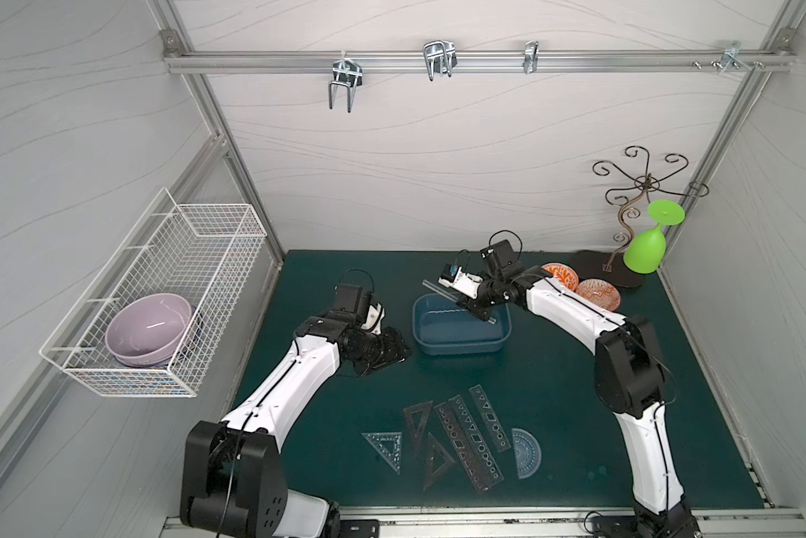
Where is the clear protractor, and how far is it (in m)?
(527, 455), 0.859 m
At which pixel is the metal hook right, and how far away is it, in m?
(731, 56), 0.775 m
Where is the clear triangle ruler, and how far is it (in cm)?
(389, 443), 87.2 cm
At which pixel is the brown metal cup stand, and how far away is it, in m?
(612, 269), 1.171 m
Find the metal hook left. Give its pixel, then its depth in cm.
(348, 73), 79.4 cm
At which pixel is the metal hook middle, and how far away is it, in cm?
(440, 54), 77.6 cm
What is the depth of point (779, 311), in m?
0.82
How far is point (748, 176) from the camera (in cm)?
91.2
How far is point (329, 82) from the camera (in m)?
0.71
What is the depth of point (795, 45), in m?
0.79
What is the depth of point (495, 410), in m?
0.92
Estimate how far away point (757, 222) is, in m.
0.88
